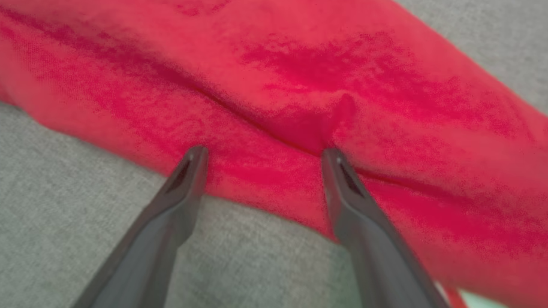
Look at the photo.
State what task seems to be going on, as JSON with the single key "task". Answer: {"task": "handling a red cloth with a gripper"}
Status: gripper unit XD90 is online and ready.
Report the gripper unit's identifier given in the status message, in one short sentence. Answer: The gripper unit's identifier is XD90.
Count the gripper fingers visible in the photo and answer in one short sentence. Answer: There are two gripper fingers visible.
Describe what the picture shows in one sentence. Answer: A rumpled red cloth lies across a grey surface, with two dark gripper fingers reaching in from the bottom of the view.
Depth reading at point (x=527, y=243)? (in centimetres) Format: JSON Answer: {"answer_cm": 9.1}
